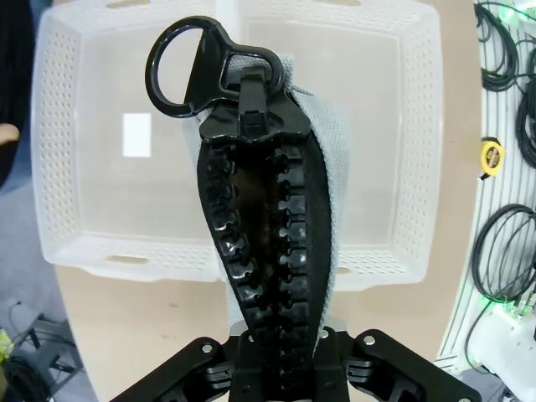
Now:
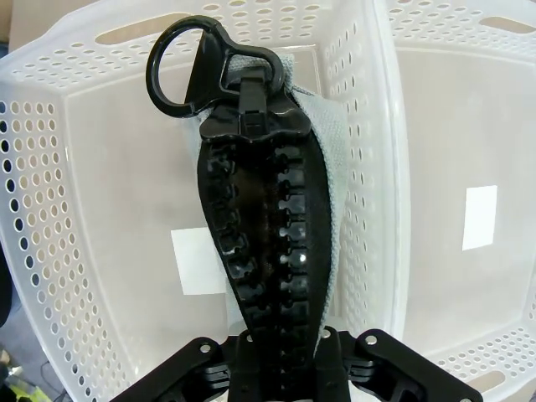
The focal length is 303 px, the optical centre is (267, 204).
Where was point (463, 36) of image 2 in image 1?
[310, 11]
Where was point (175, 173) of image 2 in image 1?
[133, 80]
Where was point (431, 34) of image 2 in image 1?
[287, 11]
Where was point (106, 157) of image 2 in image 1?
[100, 69]
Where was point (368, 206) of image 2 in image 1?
hidden
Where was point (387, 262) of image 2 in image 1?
hidden
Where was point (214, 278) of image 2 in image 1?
[142, 143]
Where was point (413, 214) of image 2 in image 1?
hidden
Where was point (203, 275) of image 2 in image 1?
[136, 141]
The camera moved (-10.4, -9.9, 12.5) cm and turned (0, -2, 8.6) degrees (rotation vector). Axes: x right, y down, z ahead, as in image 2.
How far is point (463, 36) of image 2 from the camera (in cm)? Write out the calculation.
Same point in image 1: (310, 11)
Lens distortion: too large to triangulate
Depth ≈ 14.6 cm
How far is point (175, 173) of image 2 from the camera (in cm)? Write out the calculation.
Same point in image 1: (133, 80)
Lens distortion: too large to triangulate
Depth ≈ 18.7 cm
